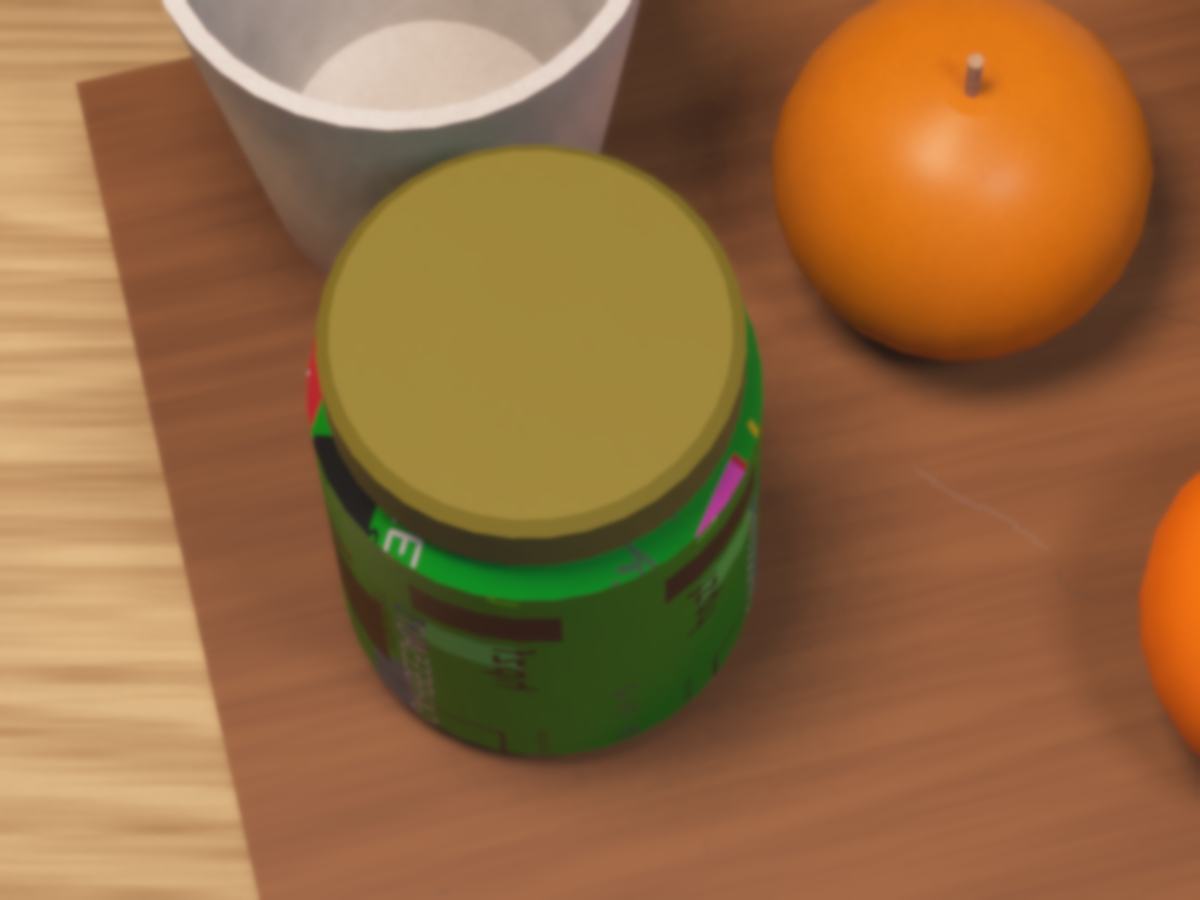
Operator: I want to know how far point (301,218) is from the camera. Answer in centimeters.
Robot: Estimated at 71.1 centimeters.
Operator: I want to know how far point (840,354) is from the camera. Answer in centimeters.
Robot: Estimated at 73.2 centimeters.
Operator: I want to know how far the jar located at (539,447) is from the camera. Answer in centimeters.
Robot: Estimated at 62.2 centimeters.
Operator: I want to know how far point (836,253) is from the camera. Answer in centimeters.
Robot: Estimated at 69.5 centimeters.
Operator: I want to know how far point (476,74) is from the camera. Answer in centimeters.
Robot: Estimated at 74.9 centimeters.
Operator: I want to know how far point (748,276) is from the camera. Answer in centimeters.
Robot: Estimated at 73.8 centimeters.
